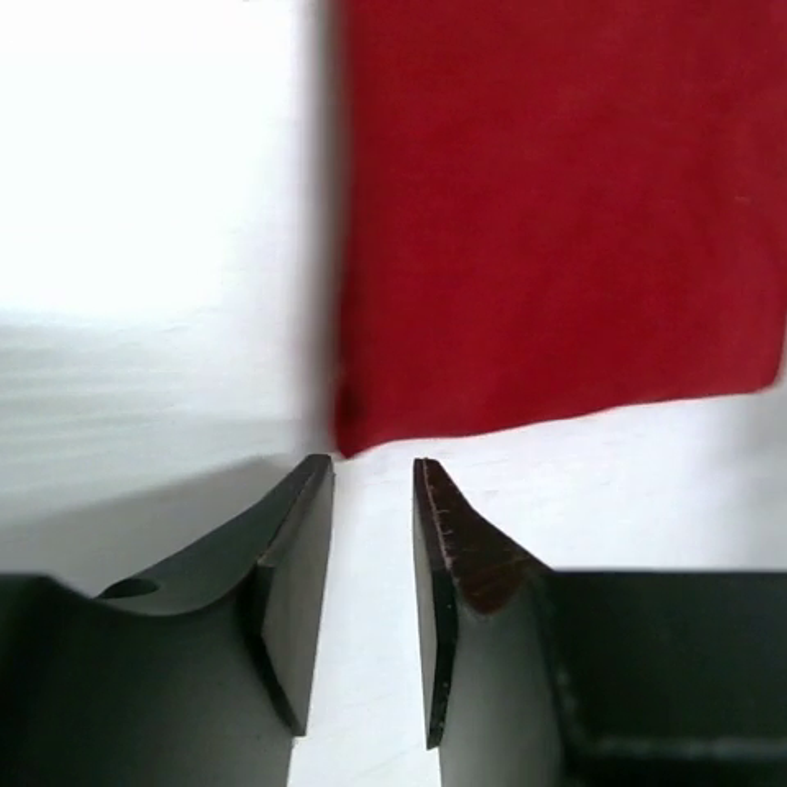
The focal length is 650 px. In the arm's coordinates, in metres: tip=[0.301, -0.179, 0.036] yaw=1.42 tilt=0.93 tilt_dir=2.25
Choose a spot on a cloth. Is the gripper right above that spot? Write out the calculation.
Cloth: at (579, 172)
Going straight down, the gripper lands at: (314, 447)
Gap right in the picture ~ 0.094 m
Gap up in the picture ~ 0.072 m
Picture right, in the arm's axes = (cos(yaw), sin(yaw)) = (cos(1.42), sin(1.42)) = (0.150, 0.989)
Picture up, in the arm's axes = (-sin(yaw), cos(yaw)) = (-0.989, 0.150)
Move = gap right * picture right + gap up * picture up = 0.094 * (0.150, 0.989) + 0.072 * (-0.989, 0.150) = (-0.057, 0.104) m
Target = tip + move = (0.301, -0.179) + (-0.057, 0.104) = (0.244, -0.075) m
Length of the move = sqrt((-0.057)**2 + 0.104**2) = 0.119 m
Lined up (within 0.02 m)? 0.119 >= 0.02, so no
